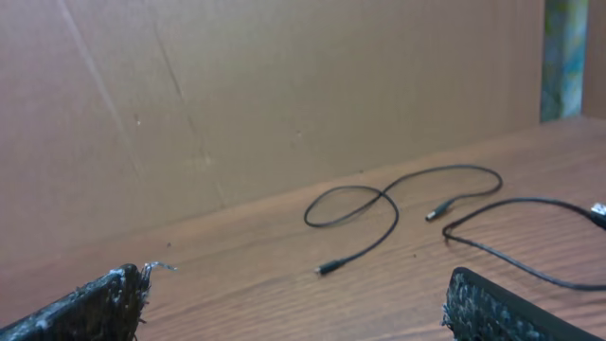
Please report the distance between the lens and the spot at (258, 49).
Estimated at 55.2 cm.
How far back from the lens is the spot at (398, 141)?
I'd estimate 61.5 cm.
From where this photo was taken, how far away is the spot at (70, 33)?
The camera is 53.5 cm from the spot at (70, 33).
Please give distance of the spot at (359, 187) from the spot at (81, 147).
Close to 55.2 cm.
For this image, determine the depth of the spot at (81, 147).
Maybe 60.8 cm.
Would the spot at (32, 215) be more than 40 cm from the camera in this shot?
Yes.
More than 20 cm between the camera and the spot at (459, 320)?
No.
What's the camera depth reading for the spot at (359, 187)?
Looks like 57.3 cm.
